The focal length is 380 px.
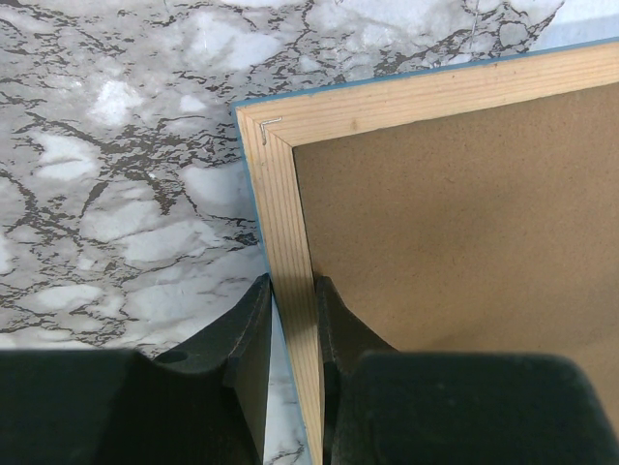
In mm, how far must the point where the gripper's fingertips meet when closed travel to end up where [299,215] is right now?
29

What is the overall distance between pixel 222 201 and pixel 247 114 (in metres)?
0.03

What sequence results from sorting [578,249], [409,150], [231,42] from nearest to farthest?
[231,42] < [409,150] < [578,249]

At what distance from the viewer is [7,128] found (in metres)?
0.11

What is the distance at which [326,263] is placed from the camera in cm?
15.0

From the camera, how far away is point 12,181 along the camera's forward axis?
119 millimetres

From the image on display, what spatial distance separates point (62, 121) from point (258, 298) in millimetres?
82

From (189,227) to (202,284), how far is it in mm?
24

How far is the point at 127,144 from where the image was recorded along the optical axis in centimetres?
12.4

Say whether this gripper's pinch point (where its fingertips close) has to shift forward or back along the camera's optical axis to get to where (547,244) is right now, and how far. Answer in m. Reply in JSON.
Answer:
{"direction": "forward", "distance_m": 0.025}

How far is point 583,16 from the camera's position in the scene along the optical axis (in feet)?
0.48

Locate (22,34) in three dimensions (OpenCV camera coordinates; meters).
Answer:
(-0.082, -0.057, 0.107)

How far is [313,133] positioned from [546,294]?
5.65 inches

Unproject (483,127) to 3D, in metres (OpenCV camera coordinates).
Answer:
(0.066, -0.043, 0.146)

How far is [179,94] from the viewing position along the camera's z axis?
12.2cm

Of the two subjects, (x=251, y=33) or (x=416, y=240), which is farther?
(x=416, y=240)

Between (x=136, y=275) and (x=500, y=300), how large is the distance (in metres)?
0.16

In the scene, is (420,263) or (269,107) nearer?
(269,107)

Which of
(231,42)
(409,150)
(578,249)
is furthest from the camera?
(578,249)

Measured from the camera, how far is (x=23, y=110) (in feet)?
0.37

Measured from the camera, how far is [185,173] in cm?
13.2

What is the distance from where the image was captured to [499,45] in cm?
14.3

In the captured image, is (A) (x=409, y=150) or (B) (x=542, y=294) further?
(B) (x=542, y=294)

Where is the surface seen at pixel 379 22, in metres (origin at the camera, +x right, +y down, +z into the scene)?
(0.023, -0.074, 0.129)

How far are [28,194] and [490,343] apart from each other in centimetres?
20.5

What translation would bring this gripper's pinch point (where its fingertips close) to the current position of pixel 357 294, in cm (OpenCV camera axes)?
(2.5, 0.5, 0.9)

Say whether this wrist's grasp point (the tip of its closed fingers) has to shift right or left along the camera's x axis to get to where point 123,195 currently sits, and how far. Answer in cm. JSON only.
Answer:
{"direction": "left", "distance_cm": 5.8}
